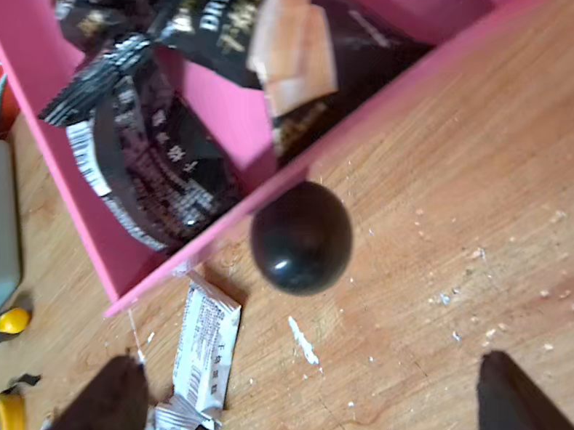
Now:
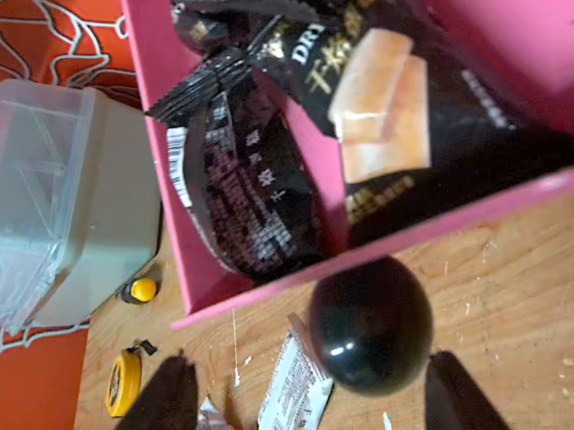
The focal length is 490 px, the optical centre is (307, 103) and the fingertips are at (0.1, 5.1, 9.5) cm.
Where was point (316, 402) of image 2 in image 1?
[228, 335]
